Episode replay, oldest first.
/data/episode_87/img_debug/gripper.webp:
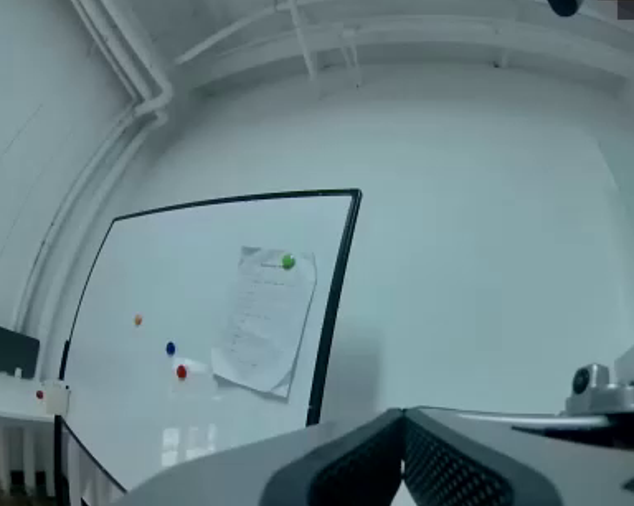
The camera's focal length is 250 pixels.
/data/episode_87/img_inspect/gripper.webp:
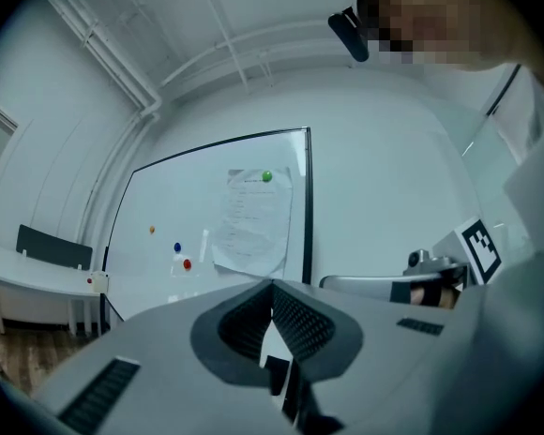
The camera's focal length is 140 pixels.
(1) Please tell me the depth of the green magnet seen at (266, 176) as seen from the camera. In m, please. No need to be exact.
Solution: roughly 0.41 m
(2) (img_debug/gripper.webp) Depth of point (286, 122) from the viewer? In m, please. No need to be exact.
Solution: roughly 1.61 m
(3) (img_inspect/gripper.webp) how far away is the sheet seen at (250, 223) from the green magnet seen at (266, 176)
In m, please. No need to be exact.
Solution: roughly 0.15 m
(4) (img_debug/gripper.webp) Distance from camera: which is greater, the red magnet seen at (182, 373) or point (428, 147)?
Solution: point (428, 147)
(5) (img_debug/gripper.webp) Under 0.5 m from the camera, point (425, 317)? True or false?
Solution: false
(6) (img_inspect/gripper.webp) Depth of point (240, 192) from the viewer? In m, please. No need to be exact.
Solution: roughly 0.42 m
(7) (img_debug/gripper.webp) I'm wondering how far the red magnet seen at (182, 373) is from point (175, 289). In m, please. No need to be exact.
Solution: roughly 0.23 m
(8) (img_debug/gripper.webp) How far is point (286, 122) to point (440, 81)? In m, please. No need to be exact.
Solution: roughly 1.03 m
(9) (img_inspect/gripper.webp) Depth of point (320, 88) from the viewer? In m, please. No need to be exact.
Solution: roughly 1.04 m
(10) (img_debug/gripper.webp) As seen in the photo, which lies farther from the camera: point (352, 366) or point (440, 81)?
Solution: point (440, 81)
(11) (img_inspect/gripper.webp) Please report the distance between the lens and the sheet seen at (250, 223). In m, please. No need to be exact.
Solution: roughly 0.38 m
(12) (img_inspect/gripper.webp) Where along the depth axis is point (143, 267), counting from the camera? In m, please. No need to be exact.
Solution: roughly 0.46 m
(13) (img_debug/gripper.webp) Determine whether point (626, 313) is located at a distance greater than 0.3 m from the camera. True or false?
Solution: true
